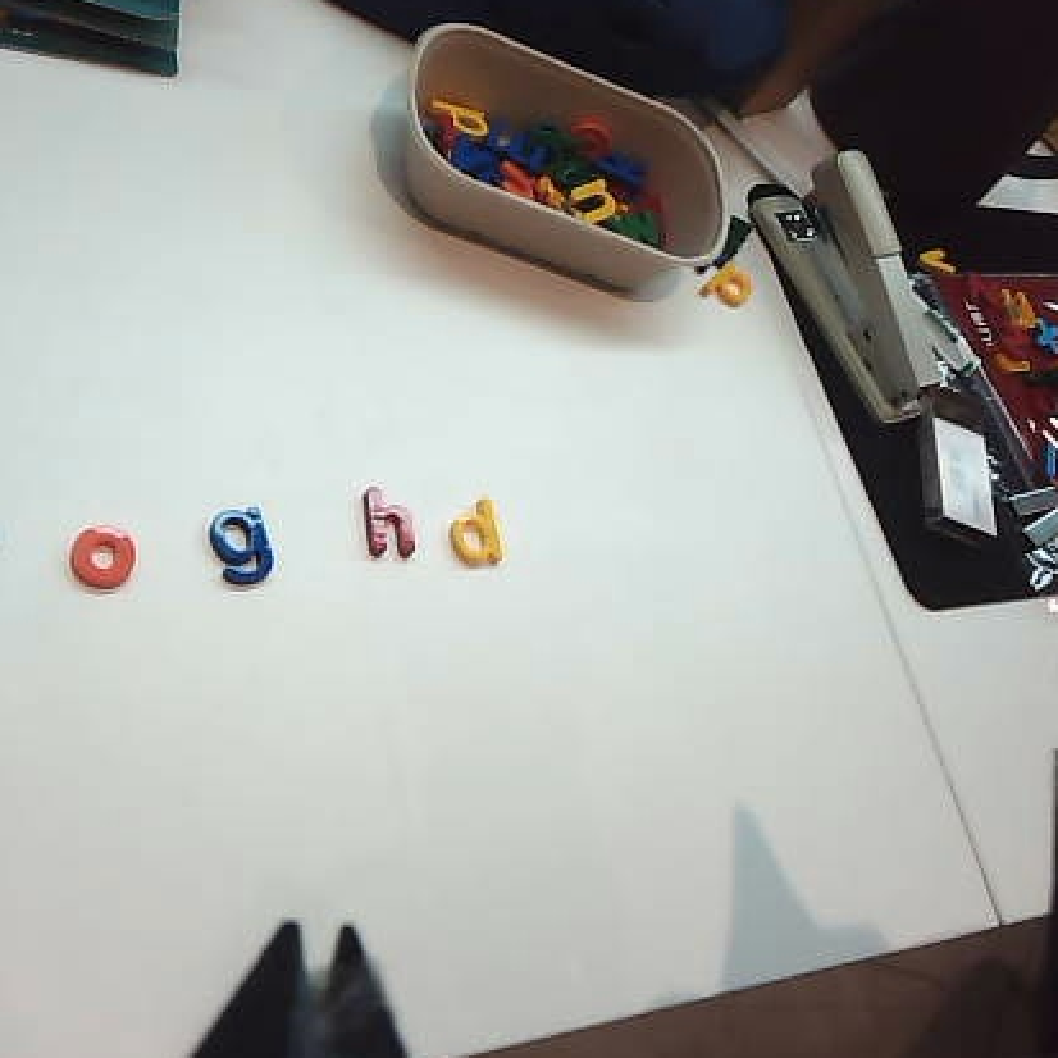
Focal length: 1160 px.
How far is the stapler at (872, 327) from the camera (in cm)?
71.1
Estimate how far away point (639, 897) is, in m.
0.49
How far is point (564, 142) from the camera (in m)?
0.66
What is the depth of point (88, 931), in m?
0.40
